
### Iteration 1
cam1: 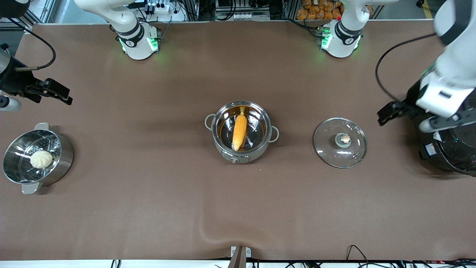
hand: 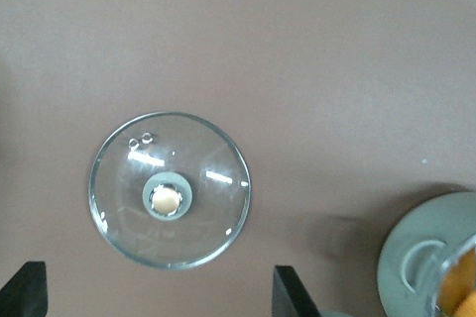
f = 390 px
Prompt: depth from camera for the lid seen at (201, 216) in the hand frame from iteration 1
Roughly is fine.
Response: Around 0.58 m


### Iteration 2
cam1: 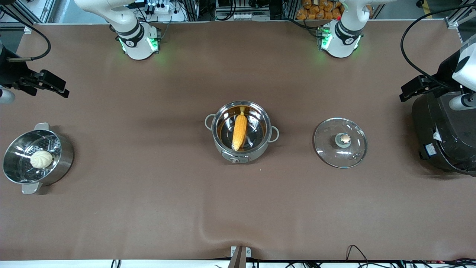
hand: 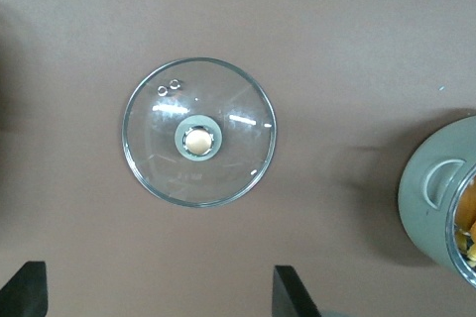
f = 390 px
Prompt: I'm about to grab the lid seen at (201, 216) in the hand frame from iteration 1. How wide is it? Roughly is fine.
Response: Around 0.24 m

